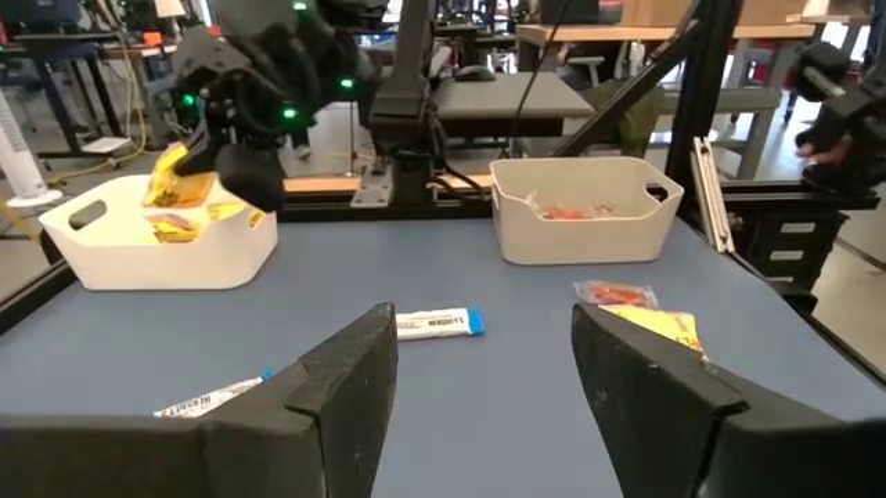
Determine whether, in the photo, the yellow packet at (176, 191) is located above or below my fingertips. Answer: above
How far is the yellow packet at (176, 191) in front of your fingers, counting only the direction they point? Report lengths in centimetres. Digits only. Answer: 34.0
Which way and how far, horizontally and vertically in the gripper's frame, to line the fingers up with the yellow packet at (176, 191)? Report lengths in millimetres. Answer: left 280 and down 38
